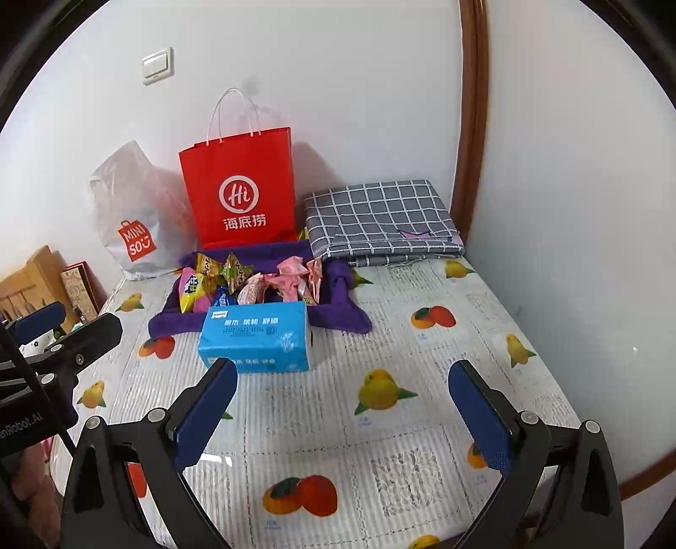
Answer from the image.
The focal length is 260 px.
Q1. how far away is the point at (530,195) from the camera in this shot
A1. About 44.8 cm.

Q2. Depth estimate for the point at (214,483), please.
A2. About 21.6 cm.

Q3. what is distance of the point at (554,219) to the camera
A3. About 39.7 cm.

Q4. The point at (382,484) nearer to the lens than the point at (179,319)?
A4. Yes.

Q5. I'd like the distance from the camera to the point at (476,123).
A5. About 52.7 cm.

